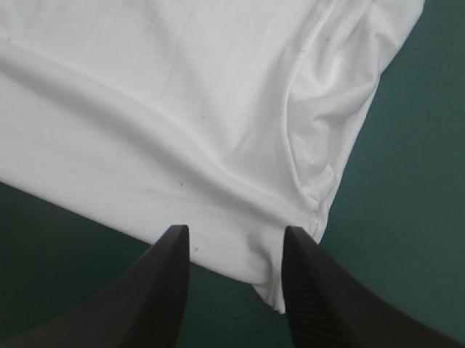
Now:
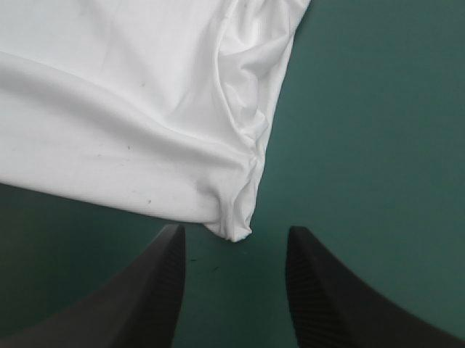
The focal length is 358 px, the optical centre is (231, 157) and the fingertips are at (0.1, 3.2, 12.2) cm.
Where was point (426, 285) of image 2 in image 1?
out of view
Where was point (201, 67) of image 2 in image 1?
[267, 107]
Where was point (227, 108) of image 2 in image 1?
[291, 162]
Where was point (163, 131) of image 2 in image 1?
[218, 175]
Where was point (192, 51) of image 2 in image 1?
[260, 84]
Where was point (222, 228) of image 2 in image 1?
[271, 296]
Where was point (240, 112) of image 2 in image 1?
[306, 169]
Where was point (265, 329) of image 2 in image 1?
out of view
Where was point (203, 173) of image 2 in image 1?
[256, 228]
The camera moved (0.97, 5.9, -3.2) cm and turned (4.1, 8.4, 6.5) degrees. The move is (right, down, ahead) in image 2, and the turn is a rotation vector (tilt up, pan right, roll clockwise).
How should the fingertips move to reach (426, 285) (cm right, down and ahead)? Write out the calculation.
Match in image 1: out of view, so can't triangulate
Estimated depth: about 28.1 cm
Right of the camera: about 15.1 cm
Down from the camera: about 10.0 cm
Offset = (right, down, depth) - fingertips = (15.1, 10.0, 28.1) - (0.1, 3.2, 12.2) = (15.0, 6.8, 15.9) cm
Would closing now pinch that exact spot? no
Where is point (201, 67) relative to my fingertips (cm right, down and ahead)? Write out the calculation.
Match in image 1: (267, 107)
Lens distortion: small
Without the rotation = (267, 107) rotated by (-4.1, -8.4, -6.5) degrees = (210, 132)
Disparity in y = 132 - 67 = 65 px
Pixels from centre = 132 - 157 = -25 px
Depth = (focal length * move down - pixels from centre * move ahead) / disparity = (358 * 5.9 - (-25) * (-3.2)) / 65 = (2112.2 - 80) / 65 = 2032.2 / 65 = 31.3 cm
Right of the camera = (x - centre x) * depth / focal length = (201 - 231) * 31.3 / 358 = -2.6 cm
Down from the camera = (y - centre y) * depth / focal length = (67 - 157) * 31.3 / 358 = -7.9 cm
Offset = (right, down, depth) - fingertips = (-2.6, -7.9, 31.3) - (0.1, 3.2, 12.2) = (-2.7, -11.1, 19.1) cm
Would closing now pinch that exact spot? no
